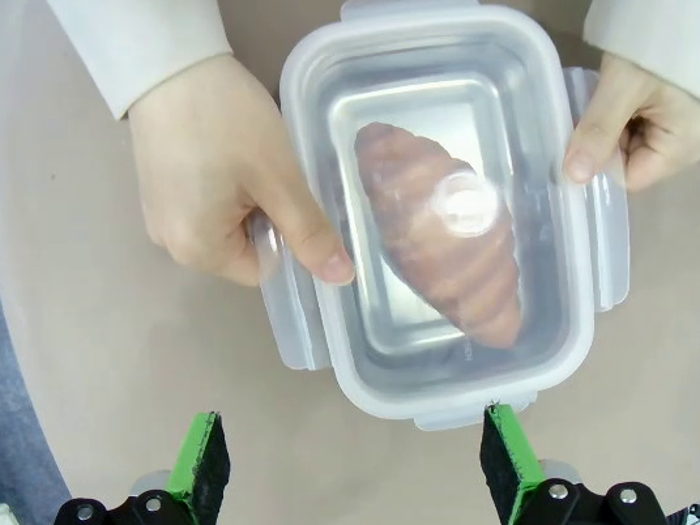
is the golden-brown ridged roll thinner than 200 mm across
Reply YES or NO.
YES
how long is the thing, the golden-brown ridged roll
Tell me briefly.
Roughly 124 mm at its longest.
